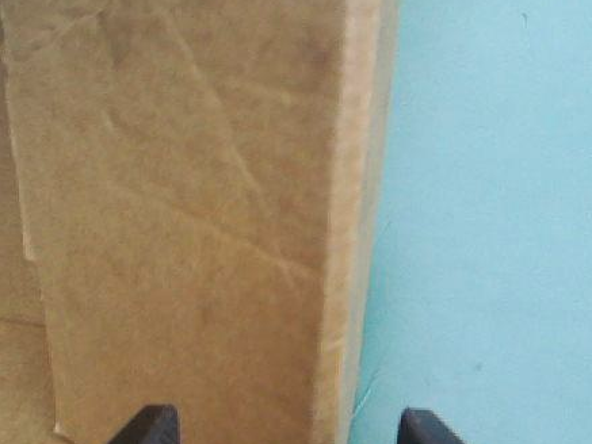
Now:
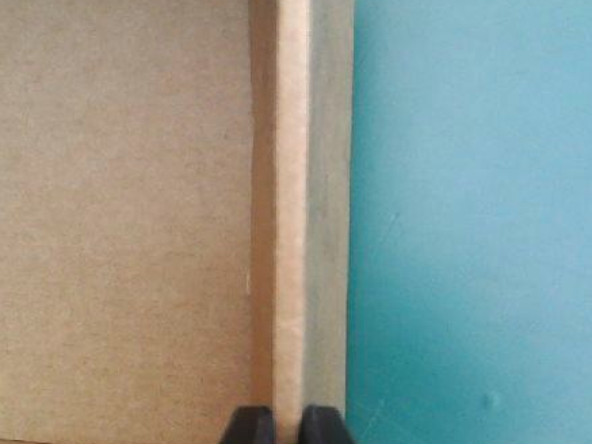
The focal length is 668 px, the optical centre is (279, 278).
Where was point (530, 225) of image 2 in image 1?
[492, 229]
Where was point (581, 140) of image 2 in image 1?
[527, 170]
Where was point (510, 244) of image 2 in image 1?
[477, 243]
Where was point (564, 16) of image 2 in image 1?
[505, 91]
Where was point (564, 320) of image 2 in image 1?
[527, 301]
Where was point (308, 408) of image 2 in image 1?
on the gripper
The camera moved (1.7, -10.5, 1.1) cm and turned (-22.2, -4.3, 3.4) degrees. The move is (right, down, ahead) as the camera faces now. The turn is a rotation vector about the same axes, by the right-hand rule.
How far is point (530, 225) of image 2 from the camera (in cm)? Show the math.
Same point in image 1: (492, 229)
Lens distortion: small
With the camera's turn undone = (492, 229) rotated by (22.2, 4.3, -3.4) degrees = (566, -77)
Disparity in y = -77 − 225 = -302 px
Pixels from centre = -77 − 278 = -355 px
Depth = (focal length × move down − pixels from centre × move ahead) / disparity = (668 × (-10.5) − (-355) × 1.1) / (-302) = (-7014 − (-390.5)) / (-302) = -6623.5 / (-302) = 21.9 cm
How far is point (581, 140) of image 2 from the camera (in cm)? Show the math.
Same point in image 1: (527, 170)
Lens distortion: small
With the camera's turn undone = (527, 170) rotated by (22.2, 4.3, -3.4) degrees = (616, -160)
Disparity in y = -160 − 140 = -300 px
Pixels from centre = -160 − 278 = -438 px
Depth = (focal length × move down − pixels from centre × move ahead) / disparity = (668 × (-10.5) − (-438) × 1.1) / (-300) = (-7014 − (-481.8)) / (-300) = -6532.2 / (-300) = 21.8 cm
